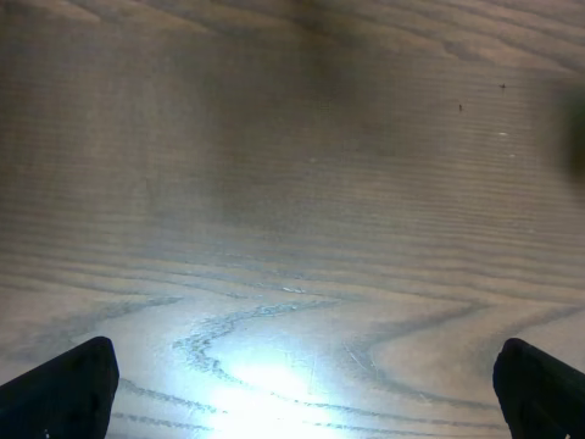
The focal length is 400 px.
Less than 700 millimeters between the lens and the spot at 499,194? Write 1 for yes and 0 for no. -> 1
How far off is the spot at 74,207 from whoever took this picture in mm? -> about 264 millimeters
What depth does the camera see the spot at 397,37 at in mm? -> about 286 millimeters
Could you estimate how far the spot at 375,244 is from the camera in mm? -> about 283 millimeters
